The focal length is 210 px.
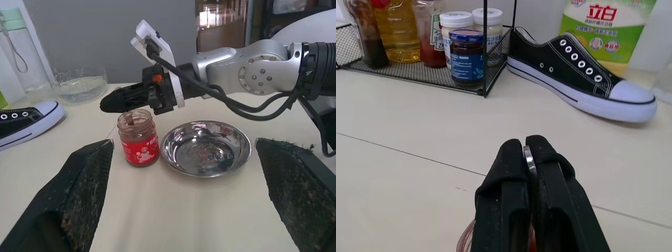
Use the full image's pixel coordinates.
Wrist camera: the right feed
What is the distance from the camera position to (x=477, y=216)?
60 millimetres

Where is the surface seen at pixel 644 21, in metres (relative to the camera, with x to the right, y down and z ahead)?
(0.233, -0.172, 0.334)

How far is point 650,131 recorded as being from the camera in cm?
29.9

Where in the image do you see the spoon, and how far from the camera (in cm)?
(530, 159), 7.6 cm

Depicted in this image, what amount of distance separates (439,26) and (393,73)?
4.69 inches

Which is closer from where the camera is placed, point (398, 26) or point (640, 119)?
point (640, 119)

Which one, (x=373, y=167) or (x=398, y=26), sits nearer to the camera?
(x=373, y=167)

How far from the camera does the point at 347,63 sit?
38.9 cm

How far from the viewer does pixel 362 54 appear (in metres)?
0.370

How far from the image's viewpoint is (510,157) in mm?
76

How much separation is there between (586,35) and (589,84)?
0.120 m

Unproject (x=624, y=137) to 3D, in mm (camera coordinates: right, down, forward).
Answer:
(170, 15, 284)

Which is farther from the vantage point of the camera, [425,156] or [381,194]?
[425,156]

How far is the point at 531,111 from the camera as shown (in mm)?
315

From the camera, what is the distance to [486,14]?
0.842 ft

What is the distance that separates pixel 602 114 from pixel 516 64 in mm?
182

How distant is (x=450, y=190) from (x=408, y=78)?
9.65 inches

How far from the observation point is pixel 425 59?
1.300 ft
